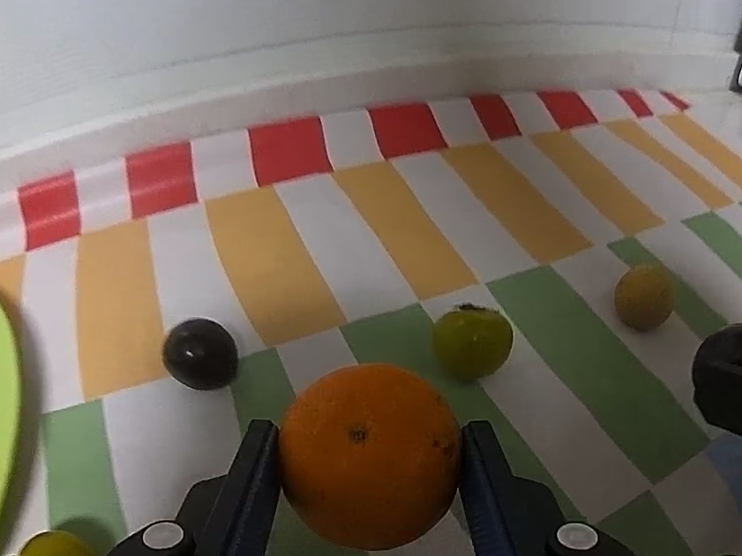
Write the position of the green persimmon relative to the camera as x, y, z, in cm, using the axes x right, y down, z forward.
(3.6, 1.7, 19.1)
Where would the dark plum be in the camera's coordinate system (x right, y down, z forward)? Give x, y, z in cm.
(-5.9, 1.9, 18.3)
